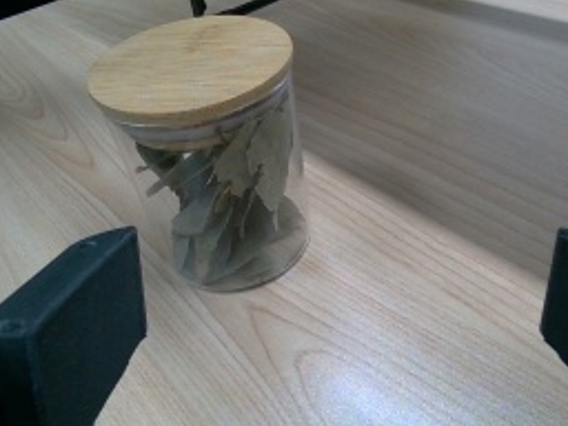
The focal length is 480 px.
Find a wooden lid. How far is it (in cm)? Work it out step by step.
Location: (191, 69)
Endpoints: (90, 93), (292, 52)
Size in the image = √((292 − 90)² + (93 − 52)²) = 206 px
Real size ≈ 6.3 cm
Distance = focal length × real size ÷ size in the image = 480 × 6.3 ÷ 206 = 14.7 cm
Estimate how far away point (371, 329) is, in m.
0.175
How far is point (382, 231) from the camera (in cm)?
20.9
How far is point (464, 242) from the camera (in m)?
0.199
